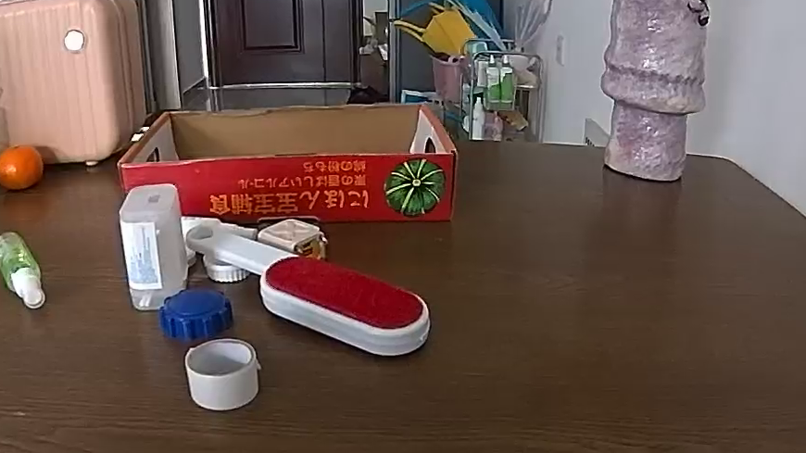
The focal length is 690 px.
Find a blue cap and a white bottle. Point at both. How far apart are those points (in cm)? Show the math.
Blue cap: pixel (197, 312), depth ≈ 50.1 cm
White bottle: pixel (151, 245), depth ≈ 51.2 cm
Difference in the image plane ≈ 6.3 cm
Depth difference = 51.2 − 50.1 = 1.1 cm
Total distance = √(difference in the image plane² + depth difference²) = √(6.3² + 1.1²) = 6.4 cm
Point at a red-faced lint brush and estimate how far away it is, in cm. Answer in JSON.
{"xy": [346, 315], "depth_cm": 47.2}
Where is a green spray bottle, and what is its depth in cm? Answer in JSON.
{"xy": [18, 269], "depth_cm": 55.2}
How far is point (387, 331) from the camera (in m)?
0.457
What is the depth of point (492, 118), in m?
2.316
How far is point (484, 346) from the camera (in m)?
0.480
